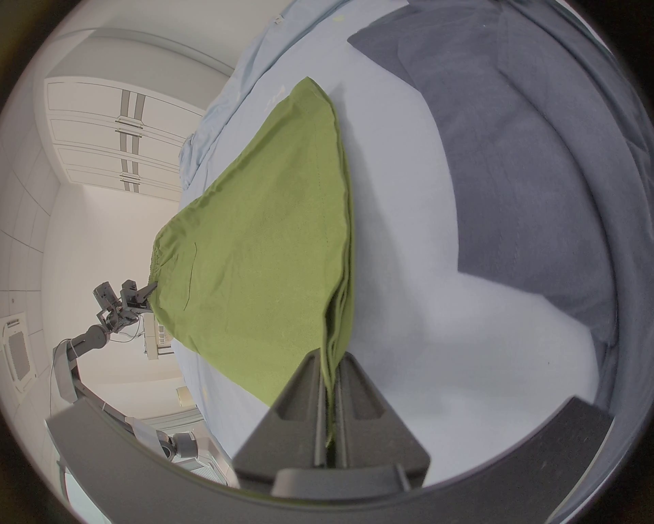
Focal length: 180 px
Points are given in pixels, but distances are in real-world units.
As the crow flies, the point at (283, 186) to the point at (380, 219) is 8.3 cm.
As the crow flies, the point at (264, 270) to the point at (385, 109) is 14.9 cm.
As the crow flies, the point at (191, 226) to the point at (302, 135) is 27.8 cm.
